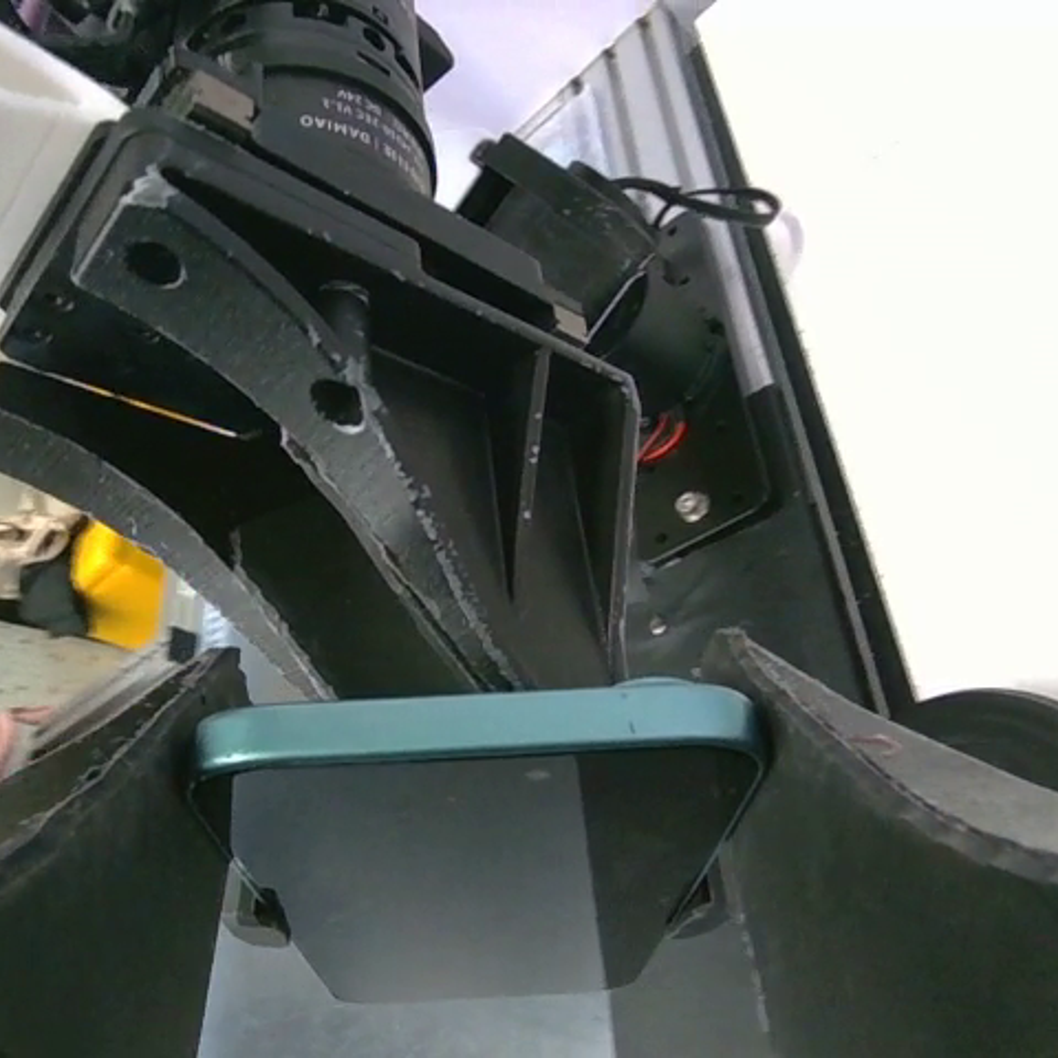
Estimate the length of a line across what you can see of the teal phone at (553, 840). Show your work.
Physical span ≈ 6.7 cm
Opposite edges: (234, 861), (729, 829)
Span in pixels = sqrt((729 - 234)^2 + (861 - 829)^2) = 496 px
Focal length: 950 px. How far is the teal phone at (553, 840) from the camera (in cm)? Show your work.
Distance = focal length * physical span / span in pixels = 950 * 6.7 / 496 = 12.8 cm
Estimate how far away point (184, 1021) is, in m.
0.114
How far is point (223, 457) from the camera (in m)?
0.186
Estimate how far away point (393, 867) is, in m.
0.131
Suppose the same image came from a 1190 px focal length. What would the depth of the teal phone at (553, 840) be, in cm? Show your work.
Distance = focal length * physical span / span in pixels = 1190 * 6.7 / 496 = 16.1 cm
